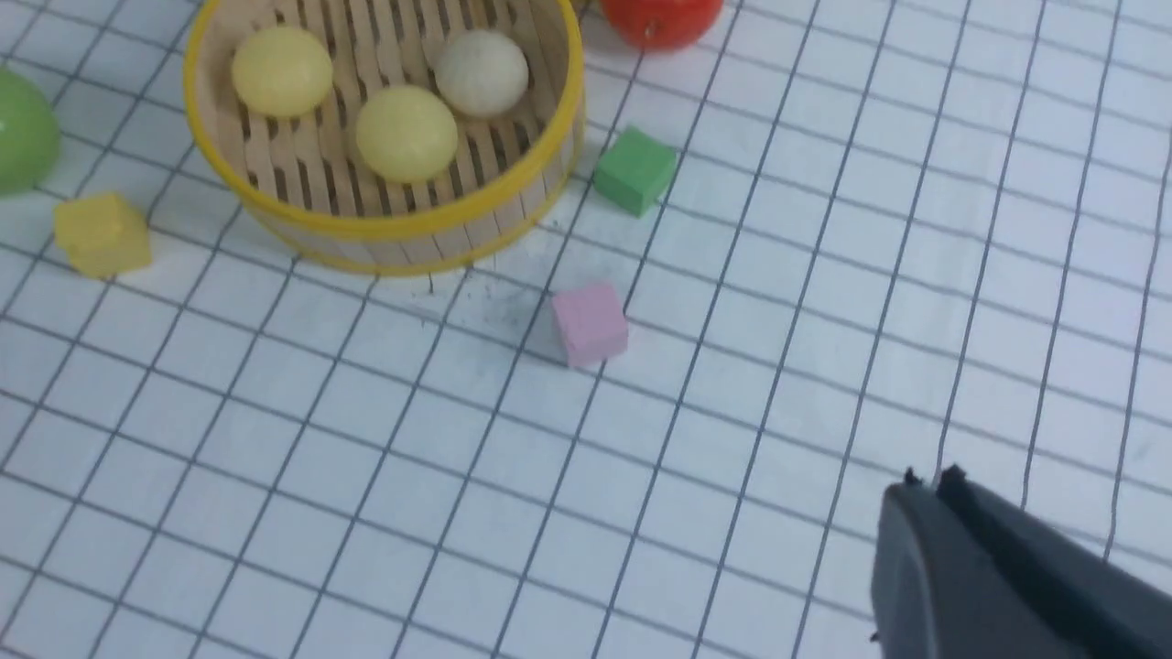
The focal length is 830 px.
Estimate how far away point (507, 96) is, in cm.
47.7
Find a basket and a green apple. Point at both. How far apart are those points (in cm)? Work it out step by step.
Basket: at (368, 225), depth ≈ 43.3 cm
Green apple: at (30, 134), depth ≈ 47.1 cm
Gap in the image plane ≈ 21.0 cm
Depth gap = 47.1 - 43.3 = 3.8 cm
Total distance = sqrt(gap in the image plane^2 + depth gap^2) = sqrt(21.0^2 + 3.8^2) = 21.3 cm
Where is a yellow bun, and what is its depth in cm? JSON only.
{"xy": [282, 67], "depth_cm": 46.6}
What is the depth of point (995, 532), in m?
0.10
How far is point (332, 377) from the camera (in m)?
0.47
